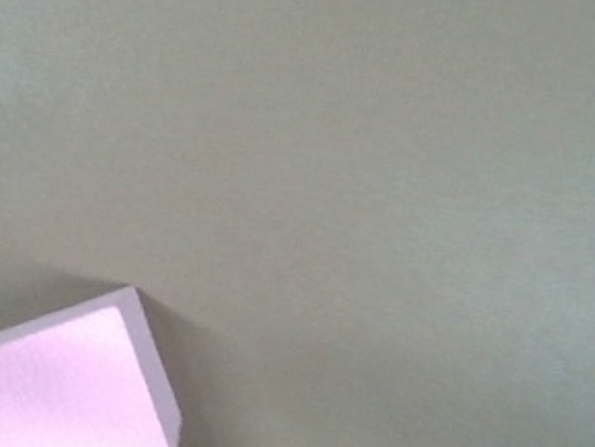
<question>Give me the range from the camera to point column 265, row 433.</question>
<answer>Depth: 328 millimeters.</answer>
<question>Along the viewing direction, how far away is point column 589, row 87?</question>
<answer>The camera is 341 millimeters from point column 589, row 87.</answer>
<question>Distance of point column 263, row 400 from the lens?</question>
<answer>Somewhere near 328 millimeters.</answer>
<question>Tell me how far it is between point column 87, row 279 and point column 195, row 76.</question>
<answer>It comes to 93 millimeters.</answer>
